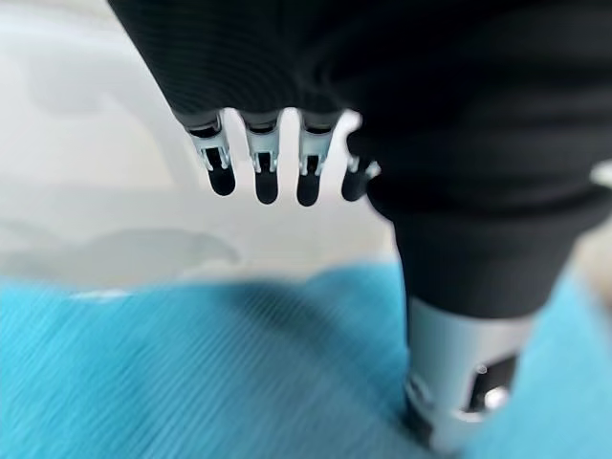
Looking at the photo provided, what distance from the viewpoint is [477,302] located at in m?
0.061

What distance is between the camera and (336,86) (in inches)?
2.40

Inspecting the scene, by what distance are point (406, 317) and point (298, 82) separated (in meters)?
0.067

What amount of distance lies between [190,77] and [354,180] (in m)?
0.086

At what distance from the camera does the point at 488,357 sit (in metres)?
0.069

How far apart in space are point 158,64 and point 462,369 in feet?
0.349

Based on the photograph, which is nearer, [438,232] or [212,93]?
[438,232]

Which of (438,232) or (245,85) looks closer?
(438,232)

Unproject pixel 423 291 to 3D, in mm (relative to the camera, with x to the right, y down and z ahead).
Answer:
(25, 10, 68)

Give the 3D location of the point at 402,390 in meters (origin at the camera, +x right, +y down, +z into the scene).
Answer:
(0.037, 0.059, 0.123)

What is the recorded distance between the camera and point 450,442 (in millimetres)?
99

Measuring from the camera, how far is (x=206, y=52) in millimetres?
68

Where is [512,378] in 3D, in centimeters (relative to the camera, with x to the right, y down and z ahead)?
(4.9, 3.2, 7.4)

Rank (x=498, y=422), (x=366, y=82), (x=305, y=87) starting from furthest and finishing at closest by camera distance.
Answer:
1. (x=498, y=422)
2. (x=305, y=87)
3. (x=366, y=82)

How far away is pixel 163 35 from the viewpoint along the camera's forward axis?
6.5 centimetres

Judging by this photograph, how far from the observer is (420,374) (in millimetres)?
83

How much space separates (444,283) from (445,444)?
0.234 ft

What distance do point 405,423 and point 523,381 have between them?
2.07 inches

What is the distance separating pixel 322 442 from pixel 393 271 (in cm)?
7.8

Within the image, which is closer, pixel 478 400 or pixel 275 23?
pixel 275 23

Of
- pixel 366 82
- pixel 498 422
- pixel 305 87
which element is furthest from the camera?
pixel 498 422

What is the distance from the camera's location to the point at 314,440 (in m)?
0.121

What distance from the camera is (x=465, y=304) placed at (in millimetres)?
63
